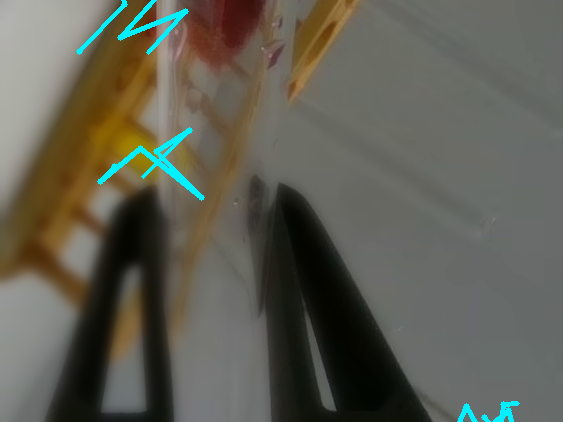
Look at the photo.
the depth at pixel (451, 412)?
By my estimate, pixel (451, 412) is 51.6 cm from the camera.

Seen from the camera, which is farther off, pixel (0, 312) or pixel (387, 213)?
Given pixel (0, 312) and pixel (387, 213), the farther one from the lens is pixel (387, 213).

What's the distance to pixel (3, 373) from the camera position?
The camera is separated from pixel (3, 373) by 48.9 cm.

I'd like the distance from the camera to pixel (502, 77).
The depth of pixel (502, 77) is 48.7 cm.

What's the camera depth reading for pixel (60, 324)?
By my estimate, pixel (60, 324) is 55.3 cm from the camera.

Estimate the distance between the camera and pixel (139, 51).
In this image, the depth of pixel (139, 51) is roughly 32.2 cm.

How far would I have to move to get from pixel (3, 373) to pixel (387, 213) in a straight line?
The estimated distance from pixel (387, 213) to pixel (3, 373) is 31.6 cm.

